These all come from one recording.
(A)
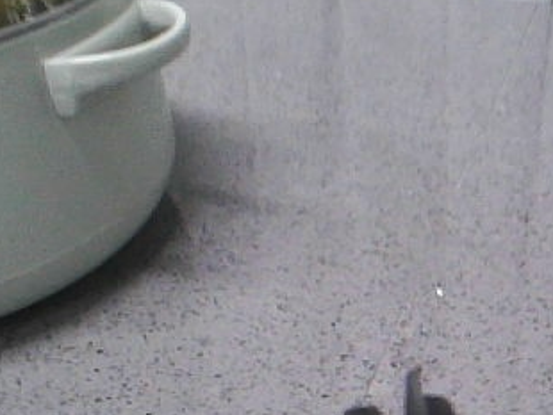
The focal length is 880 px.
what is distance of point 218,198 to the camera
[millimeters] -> 496 mm
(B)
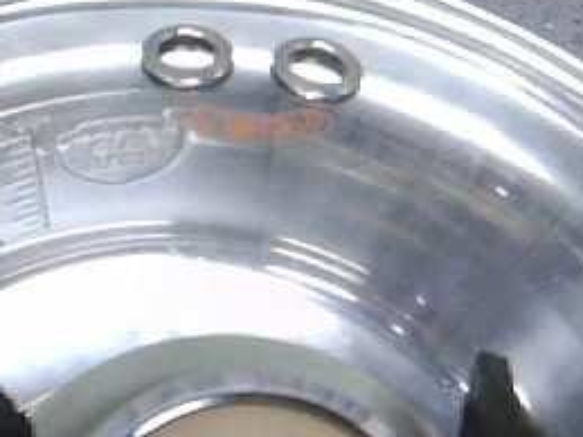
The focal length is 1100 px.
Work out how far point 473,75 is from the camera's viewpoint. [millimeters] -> 208 mm
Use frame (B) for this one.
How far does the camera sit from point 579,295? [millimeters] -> 213 mm
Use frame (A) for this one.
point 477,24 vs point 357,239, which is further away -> point 477,24
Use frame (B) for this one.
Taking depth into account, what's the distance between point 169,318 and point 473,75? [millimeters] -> 82 mm
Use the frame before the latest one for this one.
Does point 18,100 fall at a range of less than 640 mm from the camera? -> yes
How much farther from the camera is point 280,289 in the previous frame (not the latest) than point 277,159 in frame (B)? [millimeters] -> 208 mm
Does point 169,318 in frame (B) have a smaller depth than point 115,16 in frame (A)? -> yes
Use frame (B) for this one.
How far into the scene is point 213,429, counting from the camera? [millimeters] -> 111 mm
